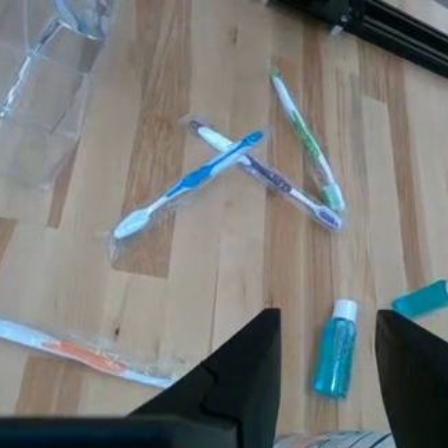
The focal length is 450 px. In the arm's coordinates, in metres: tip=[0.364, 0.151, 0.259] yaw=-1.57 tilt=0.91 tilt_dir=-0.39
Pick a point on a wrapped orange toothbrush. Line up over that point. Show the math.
Wrapped orange toothbrush: pixel (51, 339)
Going straight down, the gripper lands at: (135, 422)
Gap right in the image ~ -0.068 m
Gap up in the image ~ 0.052 m
Image right, in the arm's axes = (cos(yaw), sin(yaw)) = (cos(-1.57), sin(-1.57)) = (0.001, -1.000)
Image up, in the arm's axes = (-sin(yaw), cos(yaw)) = (1.000, 0.001)
Move = gap right * image right + gap up * image up = -0.068 * (0.001, -1.000) + 0.052 * (1.000, 0.001) = (0.052, 0.068) m
New position = tip + move = (0.364, 0.151) + (0.052, 0.068) = (0.416, 0.219) m
Distance to move = sqrt(0.052**2 + 0.068**2) = 0.086 m
Lined up already (within 0.02 m)? 0.086 >= 0.02, so no
